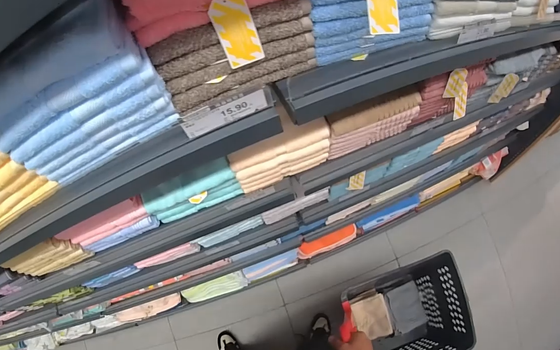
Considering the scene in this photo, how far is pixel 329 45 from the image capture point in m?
0.365

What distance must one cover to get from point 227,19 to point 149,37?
0.081 m

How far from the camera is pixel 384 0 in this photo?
0.274 metres

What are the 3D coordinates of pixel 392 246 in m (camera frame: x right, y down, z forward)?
(0.557, 0.324, 1.427)

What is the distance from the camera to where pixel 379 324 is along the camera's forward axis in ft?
3.616

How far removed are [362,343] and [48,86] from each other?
0.685m

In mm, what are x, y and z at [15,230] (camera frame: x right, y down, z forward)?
(-403, 74, 348)

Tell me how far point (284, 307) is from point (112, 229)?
40.84 inches

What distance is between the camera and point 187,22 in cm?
28.2

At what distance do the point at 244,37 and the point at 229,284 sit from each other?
1.105 meters

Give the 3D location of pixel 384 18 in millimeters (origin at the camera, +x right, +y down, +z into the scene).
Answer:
(115, -163, 285)

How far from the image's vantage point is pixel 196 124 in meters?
0.347

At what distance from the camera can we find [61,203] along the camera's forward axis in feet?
1.172

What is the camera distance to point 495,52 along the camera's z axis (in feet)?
1.546

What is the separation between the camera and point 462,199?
1.372 metres

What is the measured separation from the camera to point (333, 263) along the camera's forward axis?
142.9 centimetres
